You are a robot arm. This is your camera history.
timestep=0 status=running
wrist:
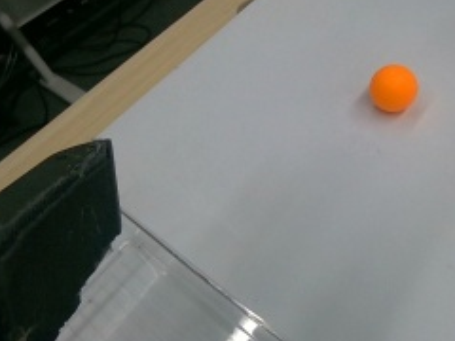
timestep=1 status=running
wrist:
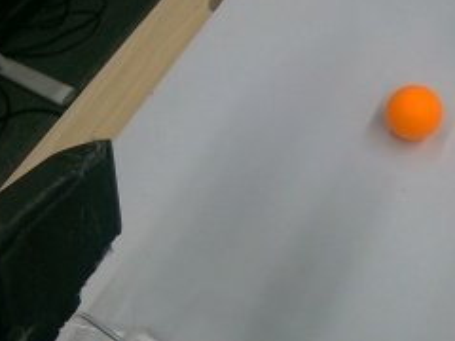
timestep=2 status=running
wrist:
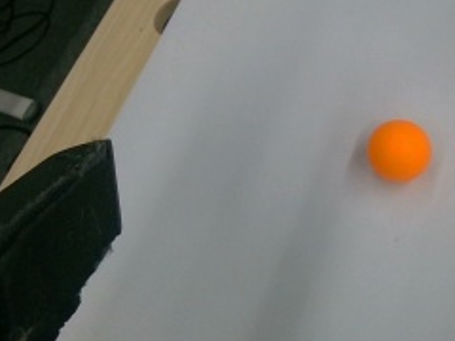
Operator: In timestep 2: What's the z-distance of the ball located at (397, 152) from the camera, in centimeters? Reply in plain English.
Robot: The ball located at (397, 152) sits about 25.4 centimetres away.
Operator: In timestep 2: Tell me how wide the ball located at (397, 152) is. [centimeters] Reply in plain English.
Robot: Probably around 4.2 centimetres.
